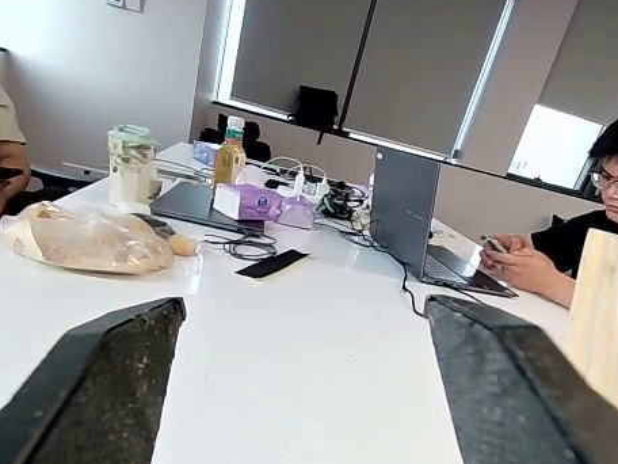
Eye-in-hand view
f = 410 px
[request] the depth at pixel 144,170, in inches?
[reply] Roughly 30.8 in from the viewpoint.
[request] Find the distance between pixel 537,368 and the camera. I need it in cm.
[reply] It's 6.0 cm away.
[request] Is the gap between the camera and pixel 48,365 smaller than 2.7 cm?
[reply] no
